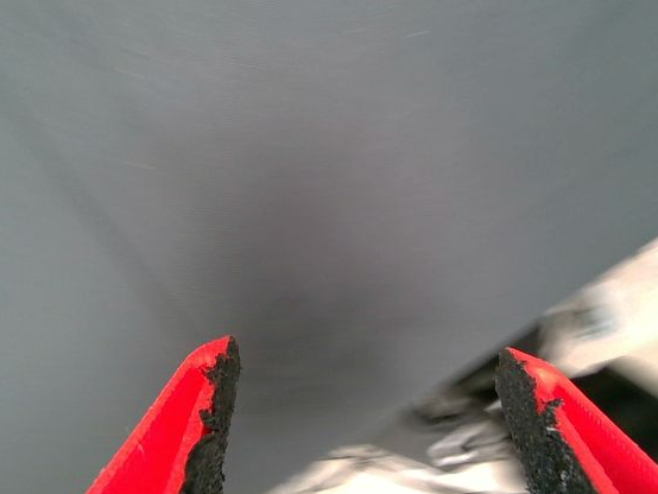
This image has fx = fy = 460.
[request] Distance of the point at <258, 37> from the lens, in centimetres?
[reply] 18.4 centimetres
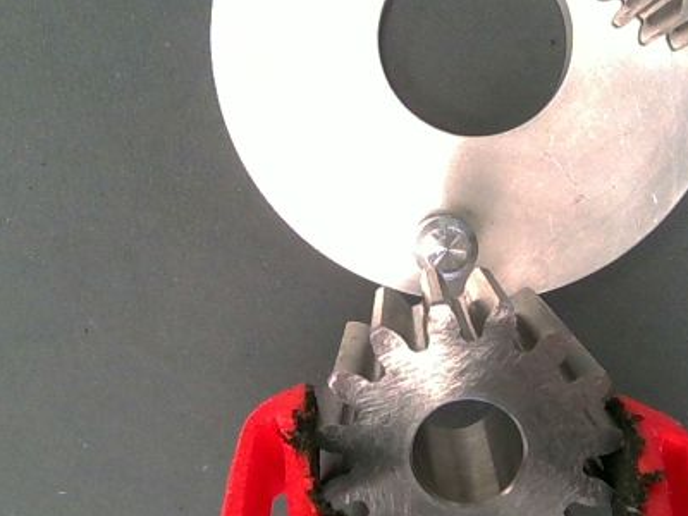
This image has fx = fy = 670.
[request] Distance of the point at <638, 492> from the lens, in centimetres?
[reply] 7.6 centimetres
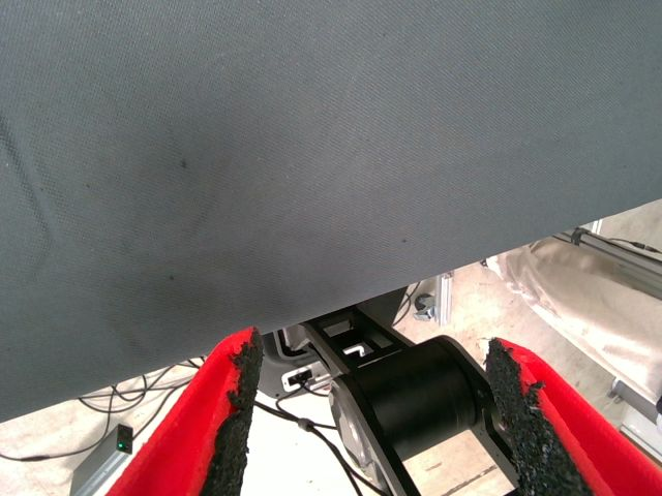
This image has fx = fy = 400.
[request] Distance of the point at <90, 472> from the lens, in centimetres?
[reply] 109.4 centimetres
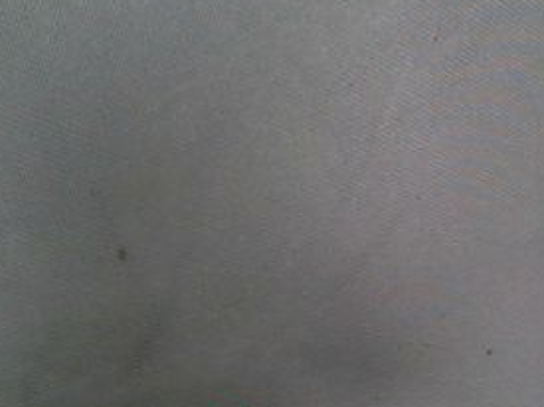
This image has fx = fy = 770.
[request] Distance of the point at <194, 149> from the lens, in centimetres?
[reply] 18.2 centimetres
